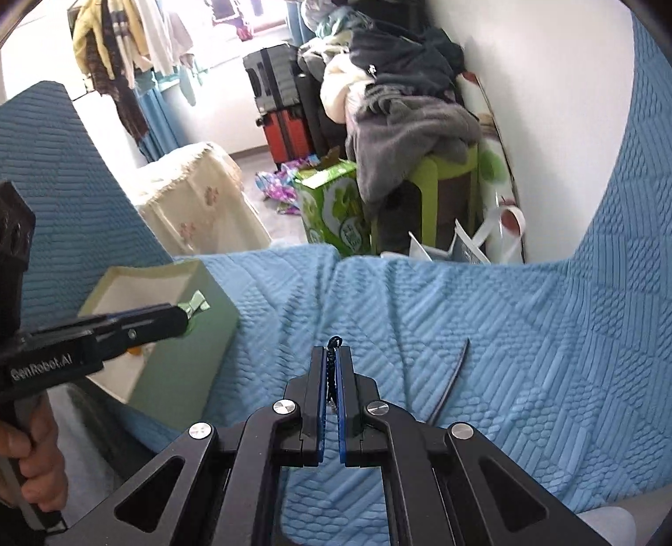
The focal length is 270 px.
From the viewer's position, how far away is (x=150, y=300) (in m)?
0.383

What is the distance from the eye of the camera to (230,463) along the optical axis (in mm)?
59

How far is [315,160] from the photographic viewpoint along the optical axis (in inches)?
55.32

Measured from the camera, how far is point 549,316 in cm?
26.8

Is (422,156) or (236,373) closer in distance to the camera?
(236,373)

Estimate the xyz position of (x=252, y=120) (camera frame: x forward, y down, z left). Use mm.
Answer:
(1899, -1263, 677)

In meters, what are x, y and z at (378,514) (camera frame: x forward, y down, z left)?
(0.163, 0.208, -0.040)

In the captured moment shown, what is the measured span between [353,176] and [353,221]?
5.99 inches

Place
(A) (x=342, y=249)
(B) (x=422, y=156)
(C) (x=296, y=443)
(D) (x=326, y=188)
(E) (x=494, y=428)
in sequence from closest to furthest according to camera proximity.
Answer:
(C) (x=296, y=443) → (E) (x=494, y=428) → (B) (x=422, y=156) → (D) (x=326, y=188) → (A) (x=342, y=249)

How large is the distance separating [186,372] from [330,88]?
1123 mm

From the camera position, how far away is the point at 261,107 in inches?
50.21

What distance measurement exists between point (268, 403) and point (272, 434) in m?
0.220

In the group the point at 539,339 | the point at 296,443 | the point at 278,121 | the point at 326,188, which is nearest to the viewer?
the point at 296,443

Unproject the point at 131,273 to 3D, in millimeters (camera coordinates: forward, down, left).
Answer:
(322, -2, 305)

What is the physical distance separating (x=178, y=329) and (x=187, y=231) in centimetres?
54.2

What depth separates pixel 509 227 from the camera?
1.855 ft

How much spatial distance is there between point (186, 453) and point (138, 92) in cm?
204.5

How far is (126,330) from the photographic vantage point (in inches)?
4.26

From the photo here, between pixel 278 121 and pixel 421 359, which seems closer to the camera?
pixel 421 359

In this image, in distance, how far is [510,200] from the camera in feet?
1.898

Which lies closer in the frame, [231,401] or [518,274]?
[231,401]

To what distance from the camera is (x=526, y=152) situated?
0.493 meters

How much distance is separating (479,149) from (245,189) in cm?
139.0
